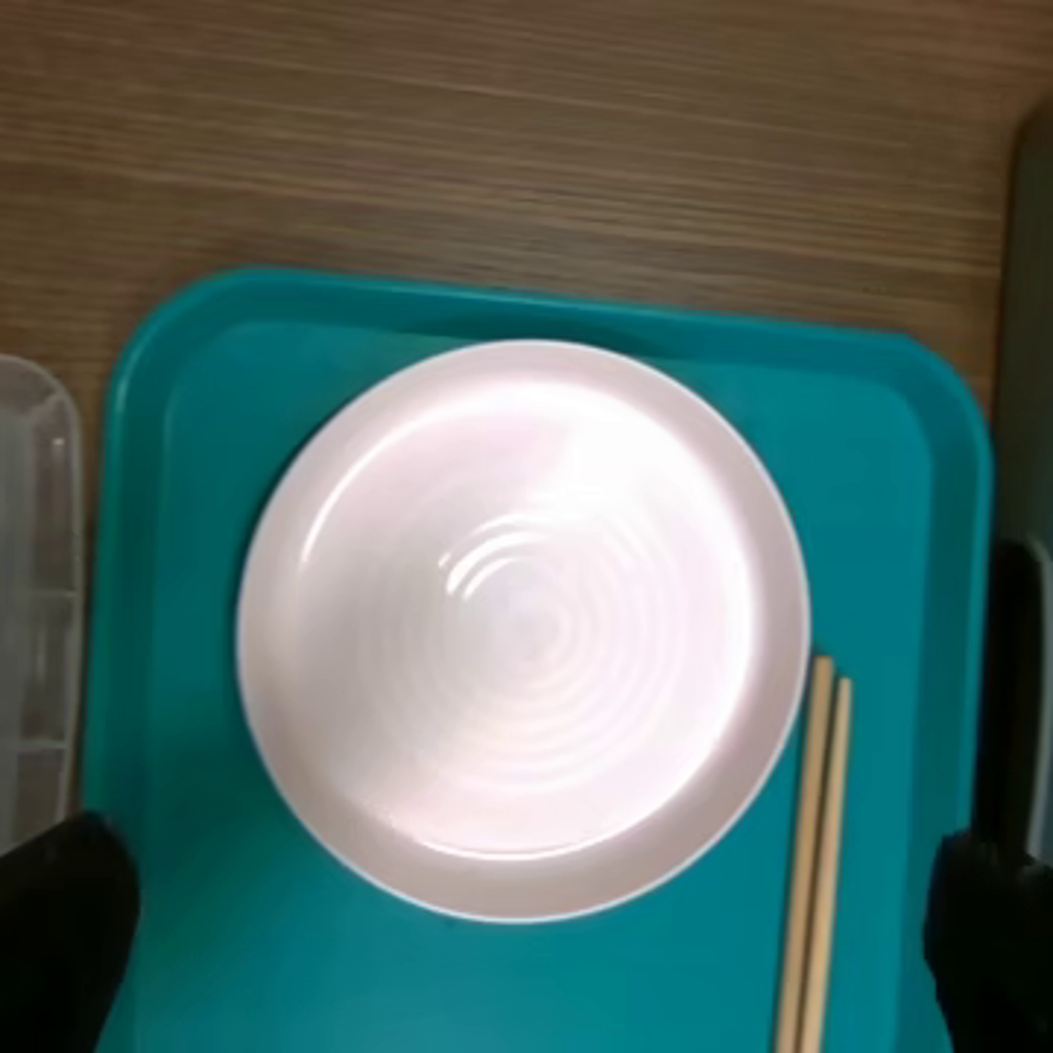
- I'd like to know the width of the round pale plate.
- It measures about 18.5 centimetres.
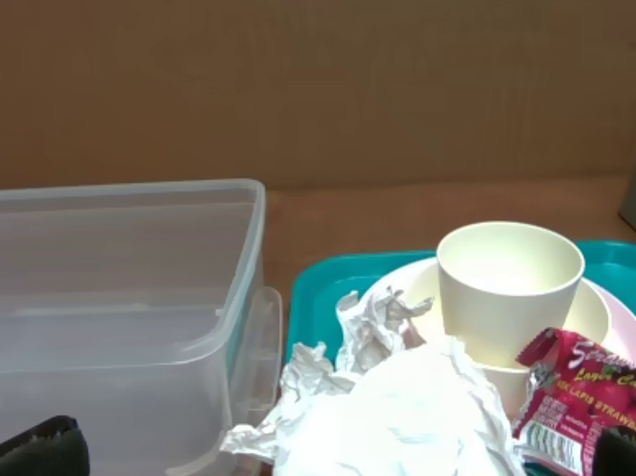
- I'd like to know the width of the white cup.
- It measures about 6.6 centimetres.
